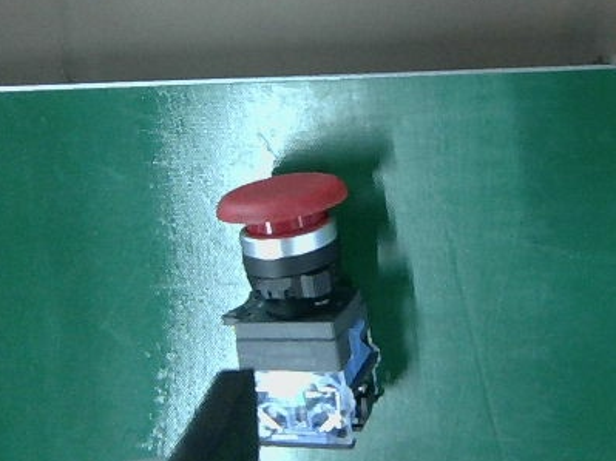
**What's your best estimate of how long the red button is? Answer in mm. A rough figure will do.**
39

